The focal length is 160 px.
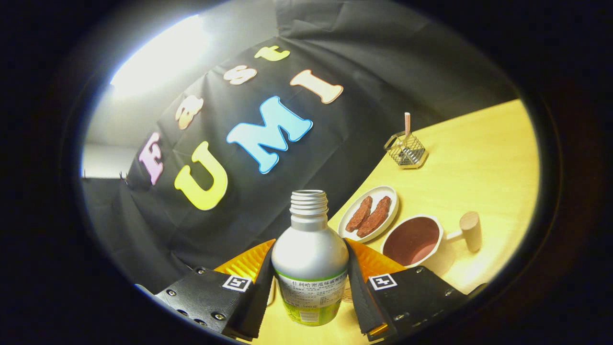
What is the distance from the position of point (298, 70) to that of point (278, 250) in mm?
948

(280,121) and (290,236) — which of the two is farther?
(280,121)

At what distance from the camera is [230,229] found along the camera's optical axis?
611 mm

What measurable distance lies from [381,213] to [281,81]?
2.694 ft

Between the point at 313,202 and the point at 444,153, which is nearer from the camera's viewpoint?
the point at 313,202

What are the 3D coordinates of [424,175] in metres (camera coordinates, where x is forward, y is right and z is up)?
(0.313, 0.273, 0.010)

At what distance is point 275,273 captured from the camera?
0.102 m

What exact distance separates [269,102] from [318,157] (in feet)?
1.285

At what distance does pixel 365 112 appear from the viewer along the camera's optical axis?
0.685 metres

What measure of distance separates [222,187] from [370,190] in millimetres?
594

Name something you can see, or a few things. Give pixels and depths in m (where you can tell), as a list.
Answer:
- wire holder (406,151)
- white cup (413,239)
- oval plate (371,213): 0.365 m
- wooden table (483,158)

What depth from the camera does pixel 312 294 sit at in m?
0.087

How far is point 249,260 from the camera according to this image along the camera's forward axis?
0.096 metres

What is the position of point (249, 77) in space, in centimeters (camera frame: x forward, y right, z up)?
(65.1, -35.0, 64.6)

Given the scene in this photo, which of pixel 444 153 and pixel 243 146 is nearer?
pixel 444 153

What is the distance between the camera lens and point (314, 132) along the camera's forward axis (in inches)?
25.95

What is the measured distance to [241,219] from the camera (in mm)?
618

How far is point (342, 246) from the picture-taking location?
0.357ft
